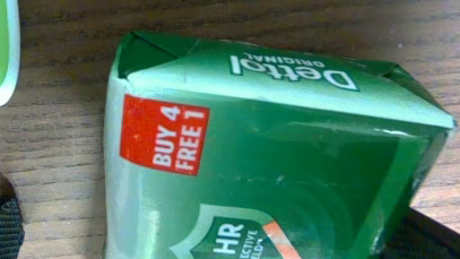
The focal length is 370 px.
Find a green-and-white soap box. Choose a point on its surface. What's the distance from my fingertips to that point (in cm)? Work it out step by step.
Where the fingertips would meet: at (178, 214), depth ≈ 9.5 cm
Green-and-white soap box: at (271, 175), depth ≈ 5.6 cm
Forward = object depth − fingertip depth = 5.6 − 9.5 = -3.9 cm
Right of the fingertips ≈ 1.5 cm
Down from the fingertips ≈ -2.0 cm
Total distance = √(forward² + right² + down²) = √((-3.9)² + 1.5² + (-2.0)²) = 4.6 cm
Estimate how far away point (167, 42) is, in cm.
6.4
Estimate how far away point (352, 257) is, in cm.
6.5
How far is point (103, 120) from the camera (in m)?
0.08
